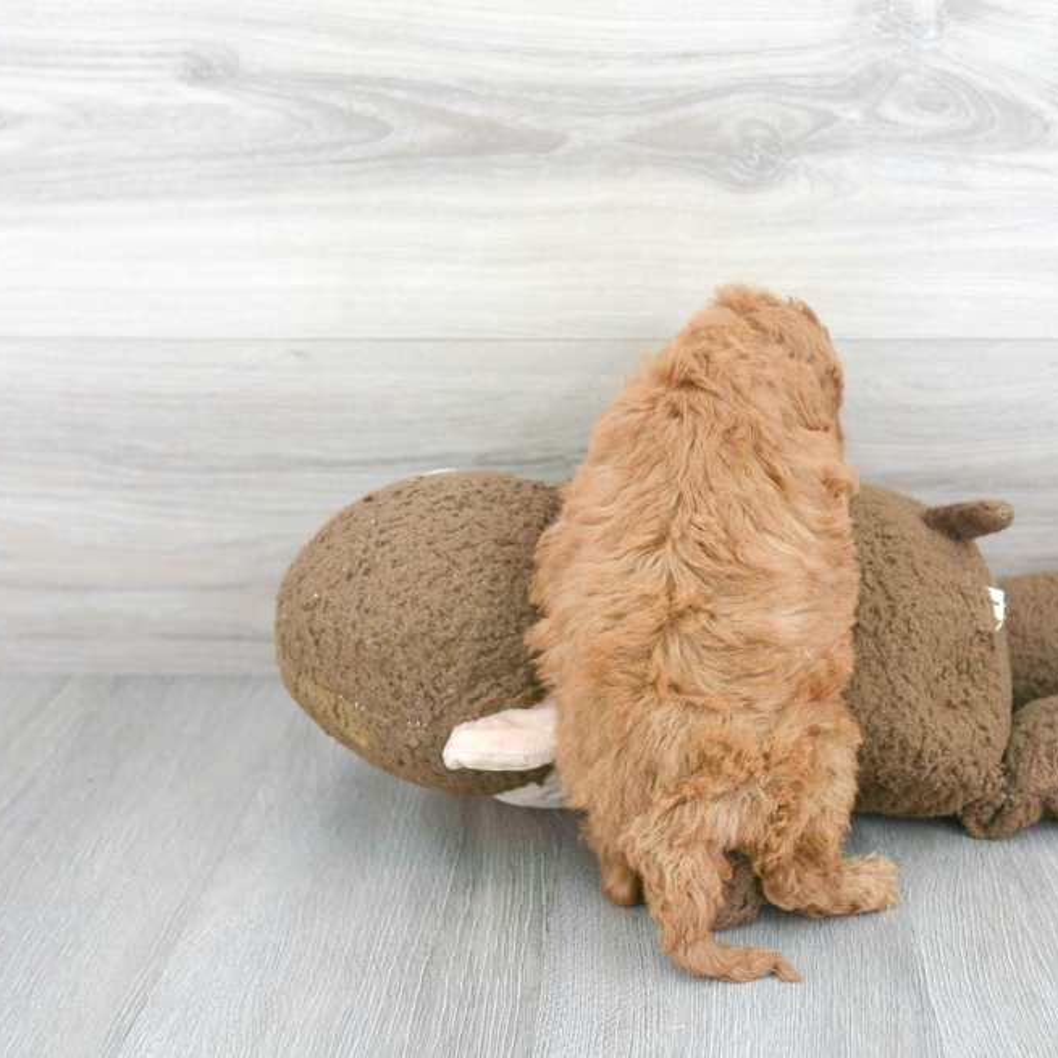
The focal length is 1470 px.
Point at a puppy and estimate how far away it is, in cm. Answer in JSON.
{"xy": [713, 630], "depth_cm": 64.0}
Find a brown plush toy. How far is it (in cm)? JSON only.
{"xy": [915, 680], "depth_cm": 73.2}
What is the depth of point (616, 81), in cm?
81.2
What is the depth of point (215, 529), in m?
0.905
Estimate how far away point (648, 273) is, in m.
0.840
